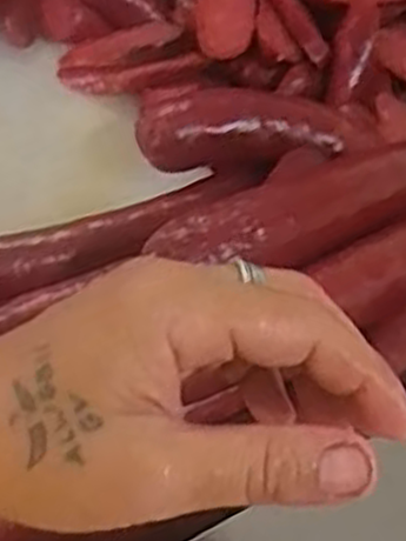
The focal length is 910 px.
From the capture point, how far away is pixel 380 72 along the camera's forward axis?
617 mm

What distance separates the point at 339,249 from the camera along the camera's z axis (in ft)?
1.411

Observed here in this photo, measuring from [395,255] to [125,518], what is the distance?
0.844 feet

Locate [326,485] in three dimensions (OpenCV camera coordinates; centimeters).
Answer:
(3.1, 5.3, 22.3)

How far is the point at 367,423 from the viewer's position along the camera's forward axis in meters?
0.236

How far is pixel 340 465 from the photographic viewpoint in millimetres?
222

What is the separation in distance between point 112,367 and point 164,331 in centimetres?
1.5

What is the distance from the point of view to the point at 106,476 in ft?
0.706

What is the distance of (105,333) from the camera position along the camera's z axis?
0.722 feet

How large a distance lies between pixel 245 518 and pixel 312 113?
28.5 cm

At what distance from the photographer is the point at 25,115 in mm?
606

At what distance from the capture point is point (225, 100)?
1.761 feet

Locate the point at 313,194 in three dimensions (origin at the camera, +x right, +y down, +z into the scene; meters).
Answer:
(0.053, -0.036, 0.439)

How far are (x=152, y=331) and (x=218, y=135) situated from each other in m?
0.314

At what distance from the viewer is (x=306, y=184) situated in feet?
1.449

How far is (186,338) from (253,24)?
0.439m

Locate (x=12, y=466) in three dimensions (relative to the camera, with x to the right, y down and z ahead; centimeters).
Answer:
(-4.6, 4.8, 21.9)

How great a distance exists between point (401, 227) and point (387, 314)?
0.044m
